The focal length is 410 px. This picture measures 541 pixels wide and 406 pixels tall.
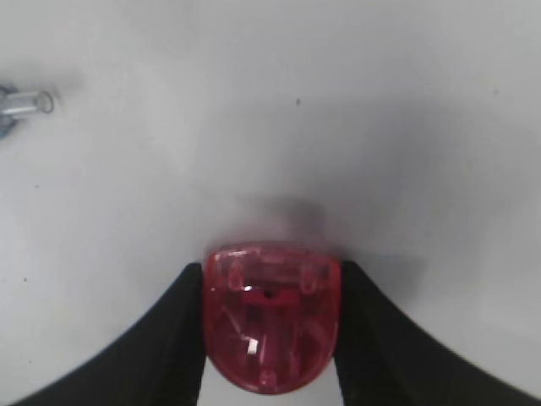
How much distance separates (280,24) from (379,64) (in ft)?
0.08

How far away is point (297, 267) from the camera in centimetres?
10.8

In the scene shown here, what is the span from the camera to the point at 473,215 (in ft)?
0.36

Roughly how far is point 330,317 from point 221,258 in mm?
32

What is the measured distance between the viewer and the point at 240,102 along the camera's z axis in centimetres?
10.3

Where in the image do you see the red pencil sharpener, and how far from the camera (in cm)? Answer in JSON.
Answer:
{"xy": [270, 314], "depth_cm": 10.8}

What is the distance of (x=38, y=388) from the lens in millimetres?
148

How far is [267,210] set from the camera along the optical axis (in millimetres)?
114

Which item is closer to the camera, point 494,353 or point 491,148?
point 491,148

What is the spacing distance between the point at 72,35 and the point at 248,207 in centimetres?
6.0

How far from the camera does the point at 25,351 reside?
14.1 centimetres

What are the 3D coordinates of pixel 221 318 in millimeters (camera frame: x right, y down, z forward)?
(-13, 34, 108)

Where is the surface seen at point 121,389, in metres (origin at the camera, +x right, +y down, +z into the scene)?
(-0.023, 0.031, 0.063)

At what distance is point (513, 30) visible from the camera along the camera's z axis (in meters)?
0.09

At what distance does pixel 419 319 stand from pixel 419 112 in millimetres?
63

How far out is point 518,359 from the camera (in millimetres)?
127
